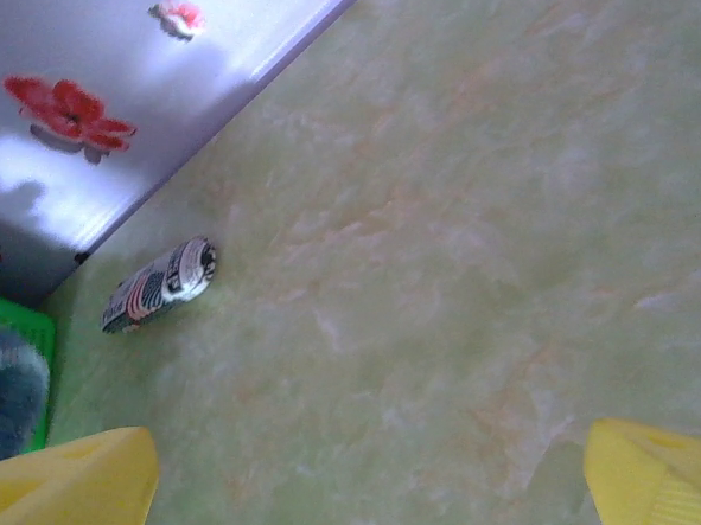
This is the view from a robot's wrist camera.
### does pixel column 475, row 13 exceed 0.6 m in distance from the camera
no

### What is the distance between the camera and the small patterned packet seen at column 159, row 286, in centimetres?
42.3 cm

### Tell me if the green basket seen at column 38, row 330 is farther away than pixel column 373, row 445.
yes

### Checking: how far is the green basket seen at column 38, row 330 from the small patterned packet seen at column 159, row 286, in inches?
10.7 in

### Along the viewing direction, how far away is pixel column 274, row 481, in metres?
0.331 m

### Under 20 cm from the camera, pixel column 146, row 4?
no

